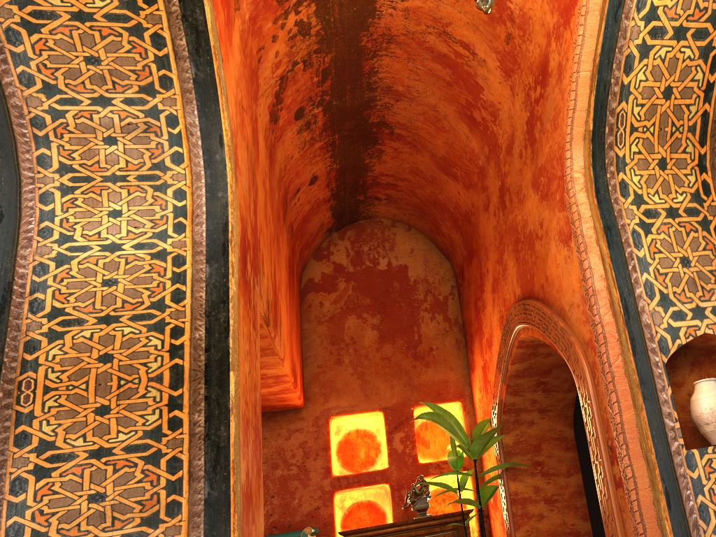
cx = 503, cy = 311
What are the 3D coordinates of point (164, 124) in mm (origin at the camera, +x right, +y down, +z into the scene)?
(-1793, -986, 3140)

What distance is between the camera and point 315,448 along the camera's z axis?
705 cm

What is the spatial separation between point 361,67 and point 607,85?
2751 millimetres

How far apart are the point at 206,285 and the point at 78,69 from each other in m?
1.23

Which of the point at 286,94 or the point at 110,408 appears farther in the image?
the point at 286,94

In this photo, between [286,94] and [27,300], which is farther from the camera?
[286,94]

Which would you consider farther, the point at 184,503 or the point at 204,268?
the point at 204,268

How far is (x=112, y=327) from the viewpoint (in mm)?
2908

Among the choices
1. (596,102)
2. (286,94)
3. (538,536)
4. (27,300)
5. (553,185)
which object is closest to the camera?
(27,300)

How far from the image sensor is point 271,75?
4557 millimetres

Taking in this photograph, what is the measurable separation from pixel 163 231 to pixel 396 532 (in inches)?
172

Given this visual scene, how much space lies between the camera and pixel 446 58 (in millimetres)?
5299

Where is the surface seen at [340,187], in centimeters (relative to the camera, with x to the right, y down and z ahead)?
(-194, -148, 709)

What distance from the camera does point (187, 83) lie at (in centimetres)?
310

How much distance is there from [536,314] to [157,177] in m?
2.76

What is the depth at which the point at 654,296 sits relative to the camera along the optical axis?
363 cm

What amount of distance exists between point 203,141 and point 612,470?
9.97 ft

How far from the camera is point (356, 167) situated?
6.90m

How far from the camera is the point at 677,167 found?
3976 millimetres

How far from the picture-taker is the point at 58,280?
2.93 metres

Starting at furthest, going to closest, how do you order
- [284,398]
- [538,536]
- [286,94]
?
[284,398] → [538,536] → [286,94]

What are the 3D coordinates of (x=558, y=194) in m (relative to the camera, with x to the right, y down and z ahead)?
(0.39, -0.83, 4.24)

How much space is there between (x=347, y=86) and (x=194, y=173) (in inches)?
108
